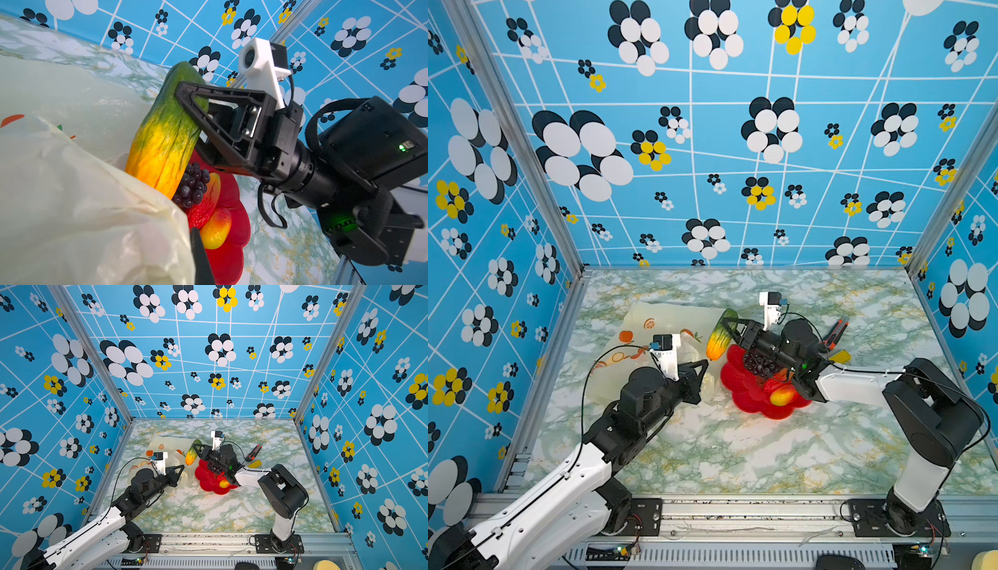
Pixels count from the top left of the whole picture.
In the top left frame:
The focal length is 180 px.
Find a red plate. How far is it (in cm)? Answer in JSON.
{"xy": [228, 257], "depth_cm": 29.4}
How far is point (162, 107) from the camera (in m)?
0.151
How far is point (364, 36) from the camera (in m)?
0.579
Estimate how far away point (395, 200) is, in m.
0.178
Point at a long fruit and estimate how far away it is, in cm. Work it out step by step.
Location: (164, 134)
Edge pixels: (145, 116), (198, 138)
Apparent size = √((198 − 145)² + (138 − 116)²) = 57 px
Actual size ≈ 5.0 cm
Distance from the camera = focal length × actual size ÷ apparent size = 180 × 5.0 ÷ 57 = 15.8 cm
